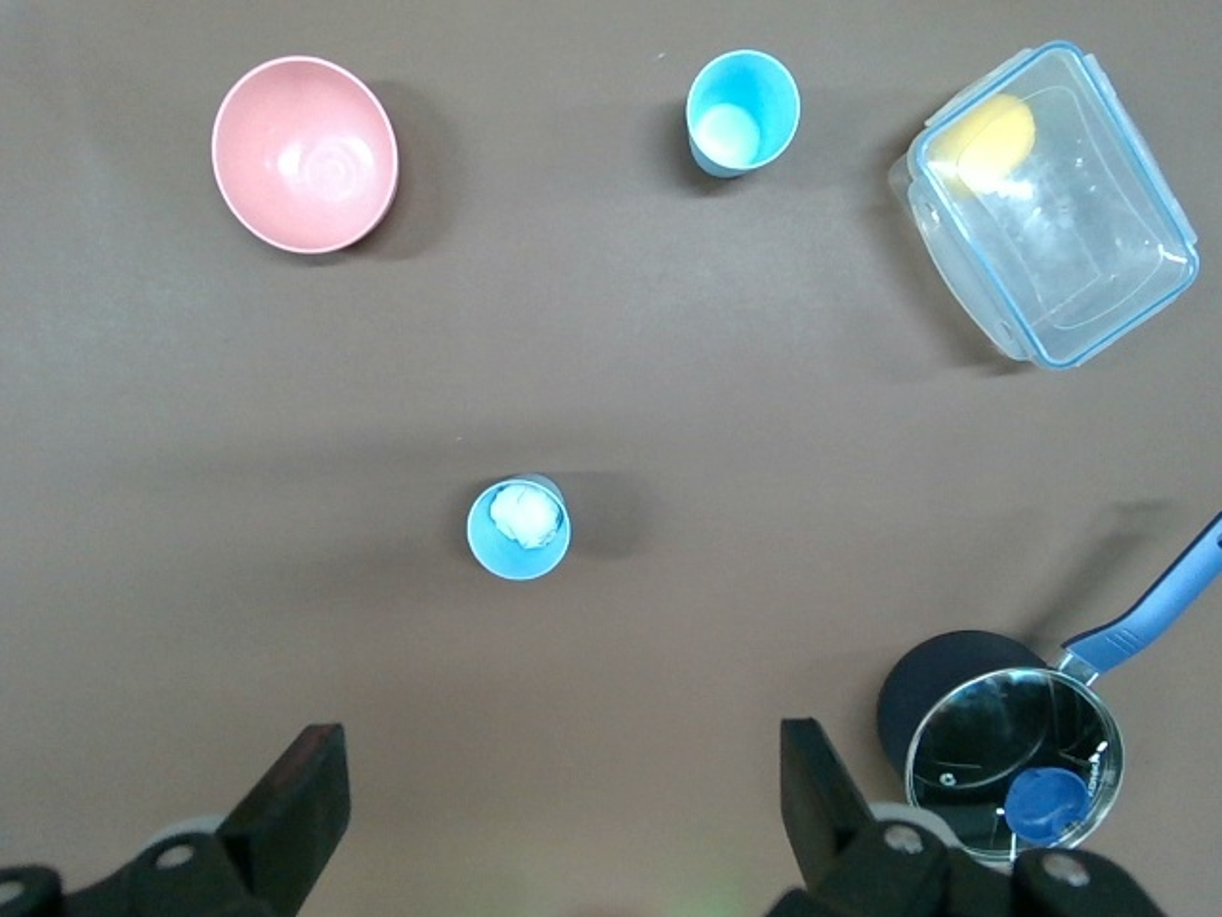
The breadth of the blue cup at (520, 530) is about 0.079 metres.
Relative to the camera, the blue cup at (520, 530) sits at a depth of 0.608 metres.
